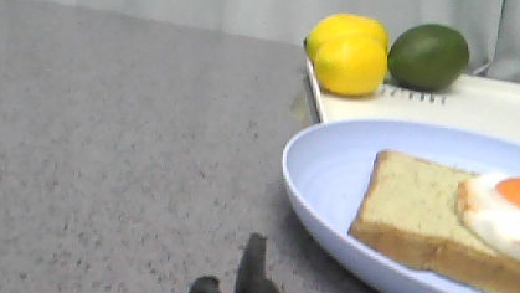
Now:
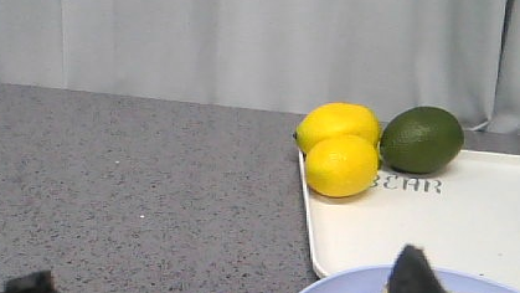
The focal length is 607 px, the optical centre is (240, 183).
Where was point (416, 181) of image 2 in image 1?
[421, 95]
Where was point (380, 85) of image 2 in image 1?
[386, 20]
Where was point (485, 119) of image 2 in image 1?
[487, 61]
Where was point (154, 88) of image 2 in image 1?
[163, 11]
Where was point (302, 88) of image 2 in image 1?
[309, 20]
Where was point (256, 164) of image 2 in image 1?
[264, 71]
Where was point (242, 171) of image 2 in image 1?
[251, 74]
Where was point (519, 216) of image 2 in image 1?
out of view
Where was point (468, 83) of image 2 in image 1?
[472, 22]
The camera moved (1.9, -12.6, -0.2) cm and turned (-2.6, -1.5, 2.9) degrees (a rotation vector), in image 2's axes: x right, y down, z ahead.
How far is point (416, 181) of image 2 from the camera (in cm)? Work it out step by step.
In image 1: (421, 95)
Lens distortion: small
With the camera's turn undone = (421, 95) rotated by (2.6, 1.5, -2.9) degrees = (434, 56)
Disparity in y = 56 - 181 = -125 px
Pixels from centre = 56 - 183 = -127 px
Depth = (focal length * move down - pixels from centre * move ahead) / disparity = (607 * (-12.6) - (-127) * (-0.2)) / (-125) = (-7648.2 - 25.4) / (-125) = -7673.6 / (-125) = 61.4 cm
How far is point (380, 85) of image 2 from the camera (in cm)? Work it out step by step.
In image 1: (386, 20)
Lens distortion: small
With the camera's turn undone = (386, 20) rotated by (2.6, 1.5, -2.9) degrees = (396, -19)
Disparity in y = -19 - 85 = -104 px
Pixels from centre = -19 - 183 = -202 px
Depth = (focal length * move down - pixels from centre * move ahead) / disparity = (607 * (-12.6) - (-202) * (-0.2)) / (-104) = (-7648.2 - 40.4) / (-104) = -7688.6 / (-104) = 73.9 cm
